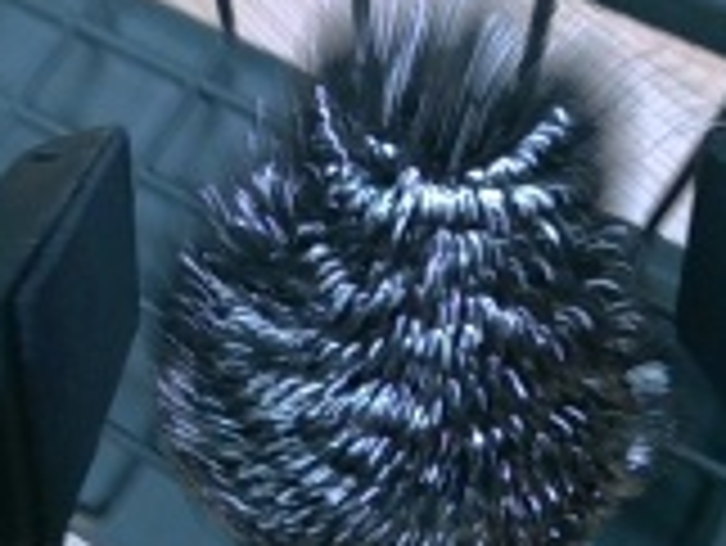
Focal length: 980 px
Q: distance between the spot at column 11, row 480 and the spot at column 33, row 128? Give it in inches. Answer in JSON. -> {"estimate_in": 5.0}
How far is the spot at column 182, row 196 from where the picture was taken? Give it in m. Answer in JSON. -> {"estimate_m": 0.177}
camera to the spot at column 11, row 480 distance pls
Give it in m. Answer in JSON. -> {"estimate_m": 0.069}
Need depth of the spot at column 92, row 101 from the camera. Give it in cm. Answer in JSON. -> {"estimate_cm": 18.3}
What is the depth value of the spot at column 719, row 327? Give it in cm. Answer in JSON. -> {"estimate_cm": 9.5}
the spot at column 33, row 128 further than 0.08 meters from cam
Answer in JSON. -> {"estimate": true}
